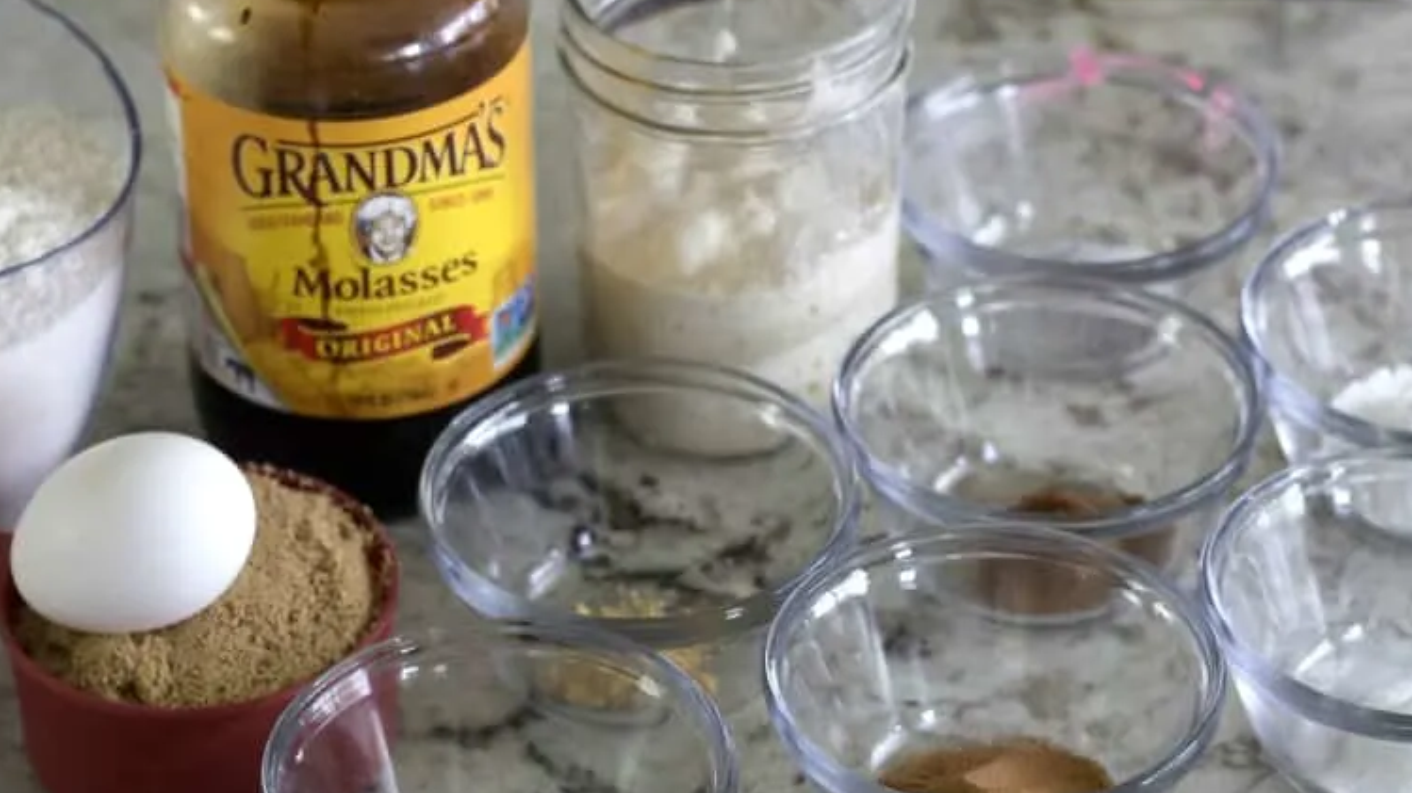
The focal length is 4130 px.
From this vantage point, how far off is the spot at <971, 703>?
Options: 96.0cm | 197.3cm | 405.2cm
96.0cm
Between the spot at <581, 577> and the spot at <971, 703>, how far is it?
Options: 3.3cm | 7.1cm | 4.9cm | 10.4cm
10.4cm
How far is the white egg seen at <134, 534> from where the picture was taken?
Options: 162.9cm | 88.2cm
88.2cm
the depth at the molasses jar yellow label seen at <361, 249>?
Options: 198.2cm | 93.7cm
93.7cm
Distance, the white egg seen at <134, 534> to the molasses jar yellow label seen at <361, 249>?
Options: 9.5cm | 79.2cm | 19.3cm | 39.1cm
9.5cm
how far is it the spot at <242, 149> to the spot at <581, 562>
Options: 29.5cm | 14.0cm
14.0cm
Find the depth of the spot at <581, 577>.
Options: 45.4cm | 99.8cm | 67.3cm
99.8cm
